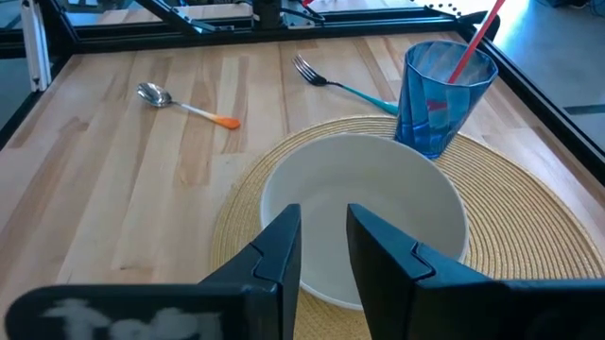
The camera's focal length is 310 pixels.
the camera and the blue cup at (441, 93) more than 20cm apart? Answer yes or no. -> Yes
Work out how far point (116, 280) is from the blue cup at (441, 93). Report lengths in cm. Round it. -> Approx. 35cm
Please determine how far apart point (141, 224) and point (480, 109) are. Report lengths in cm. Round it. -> Approx. 46cm
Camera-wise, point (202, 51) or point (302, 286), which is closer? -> Point (302, 286)
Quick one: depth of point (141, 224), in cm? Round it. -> Approx. 32cm
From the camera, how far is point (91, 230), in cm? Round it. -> Approx. 32cm
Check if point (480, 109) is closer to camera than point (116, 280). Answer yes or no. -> No
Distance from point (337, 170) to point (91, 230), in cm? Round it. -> Approx. 26cm
